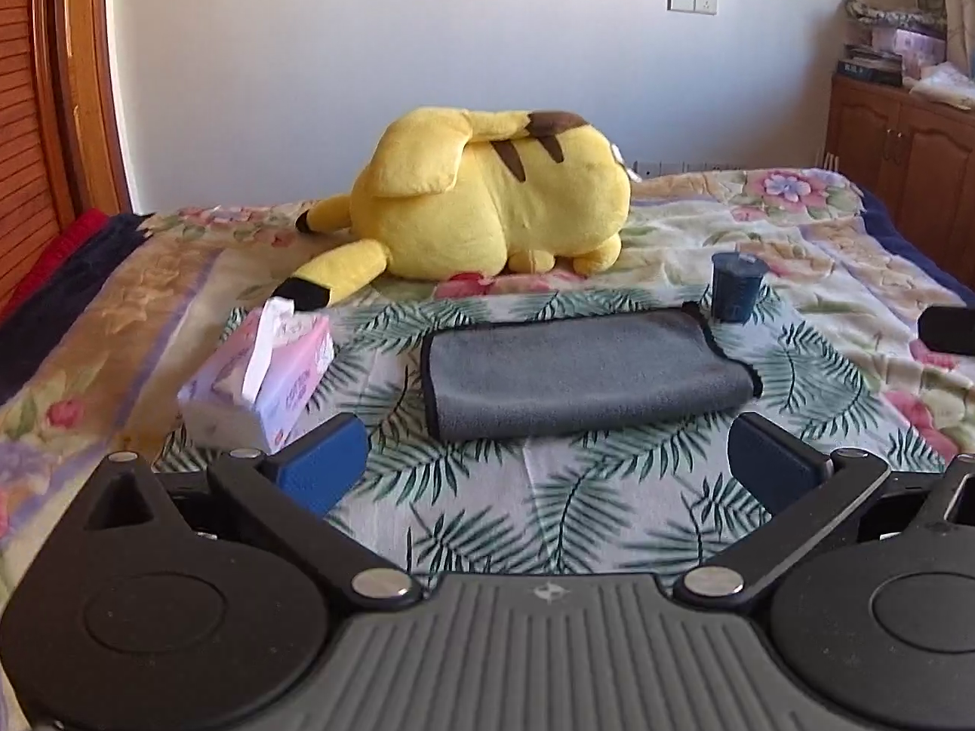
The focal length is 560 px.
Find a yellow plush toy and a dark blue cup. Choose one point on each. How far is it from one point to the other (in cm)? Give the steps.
Yellow plush toy: at (456, 192), depth ≈ 69.7 cm
Dark blue cup: at (736, 271), depth ≈ 60.0 cm
Gap across the image ≈ 34.1 cm
Depth gap = 69.7 − 60.0 = 9.7 cm
Straight-line distance = √(gap across the image² + depth gap²) = √(34.1² + 9.7²) = 35.5 cm
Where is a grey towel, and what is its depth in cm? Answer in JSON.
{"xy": [649, 366], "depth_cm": 52.2}
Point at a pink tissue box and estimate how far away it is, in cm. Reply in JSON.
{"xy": [284, 345], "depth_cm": 45.3}
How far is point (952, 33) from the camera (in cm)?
135.9
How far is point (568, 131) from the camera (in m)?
0.755
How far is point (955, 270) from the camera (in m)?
1.289
